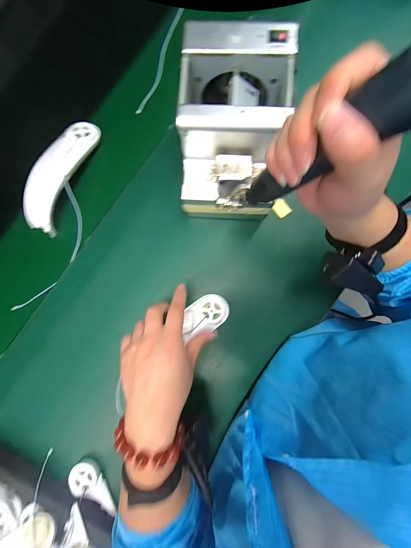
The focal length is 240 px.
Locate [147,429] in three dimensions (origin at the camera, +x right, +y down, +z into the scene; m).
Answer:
(-0.059, 0.158, 0.241)

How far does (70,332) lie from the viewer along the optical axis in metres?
0.399

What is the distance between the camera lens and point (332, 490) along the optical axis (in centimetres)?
16.4

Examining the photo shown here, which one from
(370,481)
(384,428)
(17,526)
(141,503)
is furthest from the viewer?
(17,526)

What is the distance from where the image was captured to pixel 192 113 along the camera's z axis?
254 mm

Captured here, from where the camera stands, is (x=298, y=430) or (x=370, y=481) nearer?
(x=370, y=481)

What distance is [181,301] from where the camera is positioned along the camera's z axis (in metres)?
0.313

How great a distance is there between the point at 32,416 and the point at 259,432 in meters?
0.361

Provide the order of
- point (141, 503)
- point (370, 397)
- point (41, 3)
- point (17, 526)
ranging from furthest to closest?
point (41, 3) > point (17, 526) > point (141, 503) > point (370, 397)

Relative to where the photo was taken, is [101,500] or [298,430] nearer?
[298,430]

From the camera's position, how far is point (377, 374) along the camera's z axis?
21.2 centimetres

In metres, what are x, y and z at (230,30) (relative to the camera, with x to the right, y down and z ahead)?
(0.027, -0.264, 0.257)

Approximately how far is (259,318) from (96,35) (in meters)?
1.302

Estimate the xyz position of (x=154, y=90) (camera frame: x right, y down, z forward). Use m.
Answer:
(-0.089, -0.324, 0.418)

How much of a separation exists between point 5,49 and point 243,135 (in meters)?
1.072

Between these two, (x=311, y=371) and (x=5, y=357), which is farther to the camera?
(x=5, y=357)

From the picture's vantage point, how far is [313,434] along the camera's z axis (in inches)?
8.98

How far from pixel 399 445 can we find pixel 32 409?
1.577 ft

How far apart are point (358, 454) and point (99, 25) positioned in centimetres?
146.8

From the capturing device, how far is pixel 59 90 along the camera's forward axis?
3.282ft

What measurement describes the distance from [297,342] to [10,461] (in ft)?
1.561

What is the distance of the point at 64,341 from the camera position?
399 mm

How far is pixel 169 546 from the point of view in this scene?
10.08 inches
